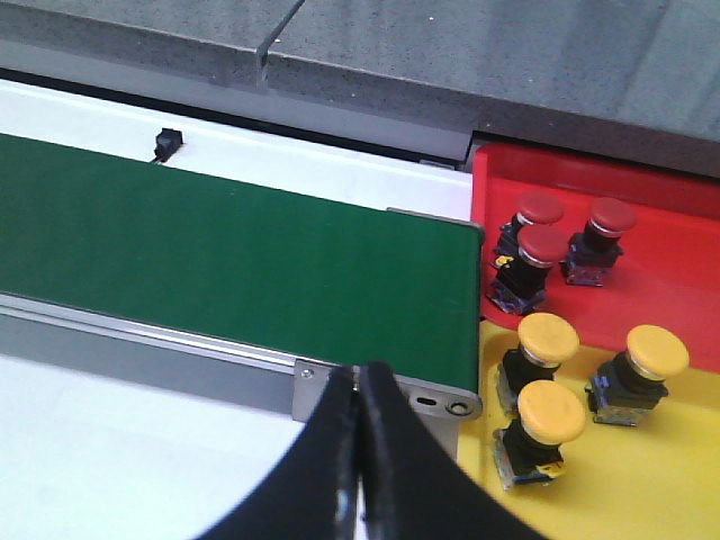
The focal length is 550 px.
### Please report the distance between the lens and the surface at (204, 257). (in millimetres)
378

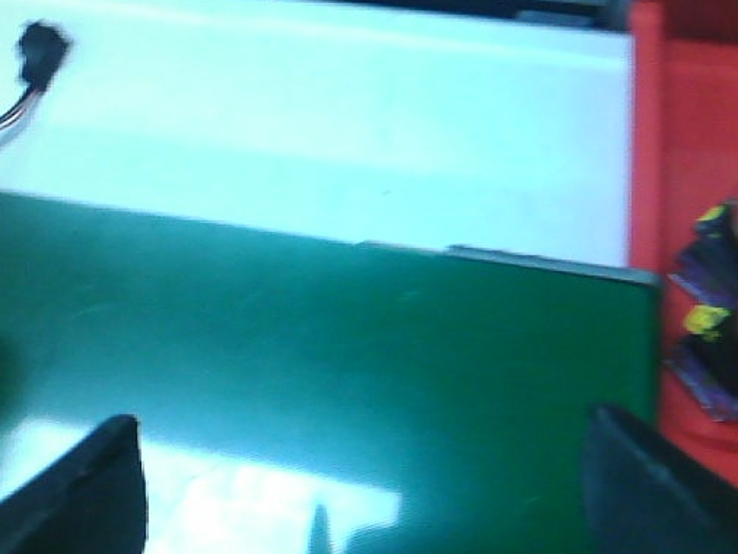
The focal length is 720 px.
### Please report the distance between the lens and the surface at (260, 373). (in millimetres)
257

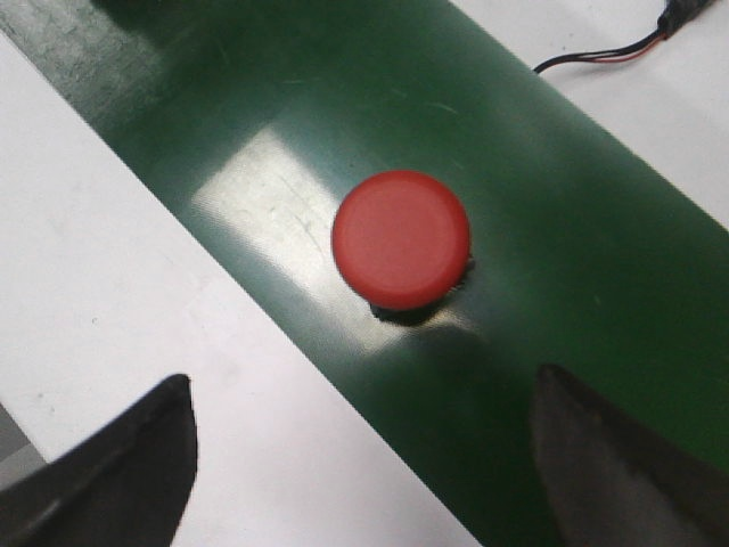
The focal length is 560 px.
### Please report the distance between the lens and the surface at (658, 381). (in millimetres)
205

